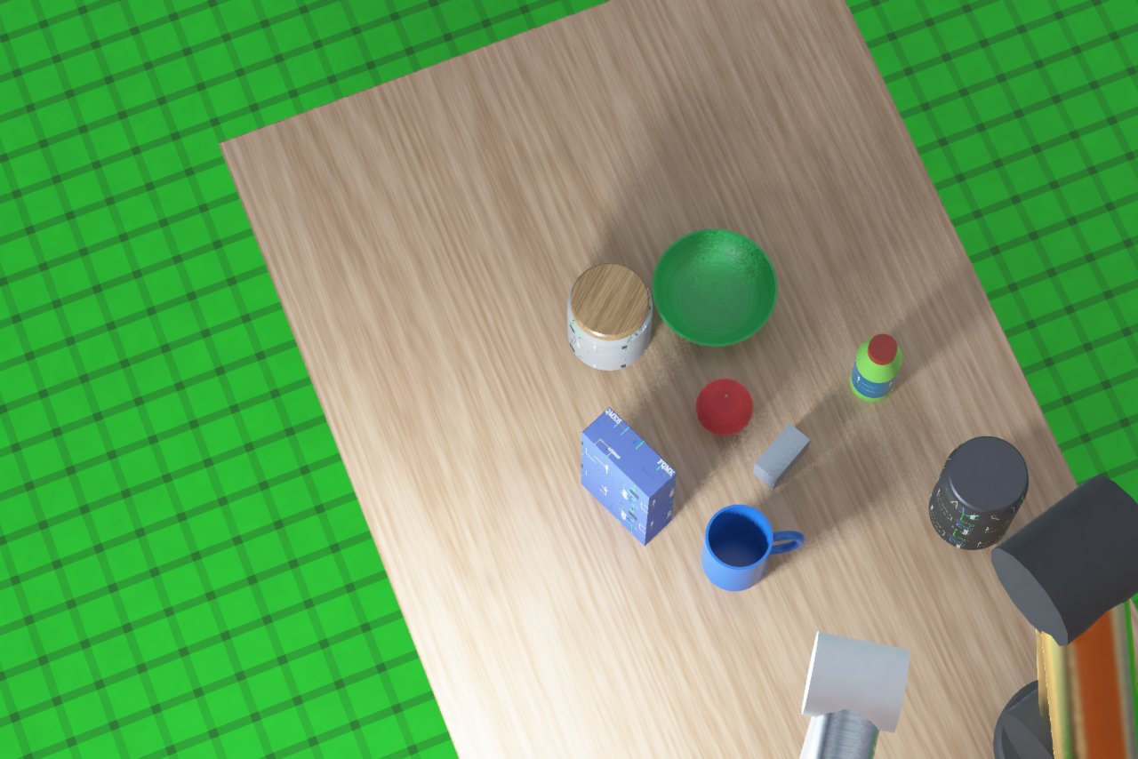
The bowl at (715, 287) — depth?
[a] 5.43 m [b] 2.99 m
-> [b]
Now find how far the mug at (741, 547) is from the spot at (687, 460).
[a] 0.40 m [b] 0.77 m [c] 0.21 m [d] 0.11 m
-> [d]
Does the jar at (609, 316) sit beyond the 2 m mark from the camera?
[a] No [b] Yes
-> [b]
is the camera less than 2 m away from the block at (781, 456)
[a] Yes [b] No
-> [b]
